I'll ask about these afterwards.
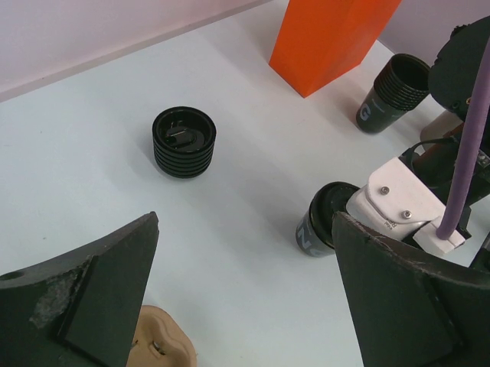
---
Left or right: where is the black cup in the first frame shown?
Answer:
right
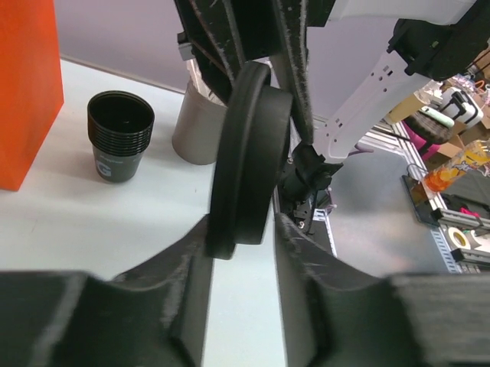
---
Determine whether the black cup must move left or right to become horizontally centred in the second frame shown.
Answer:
right
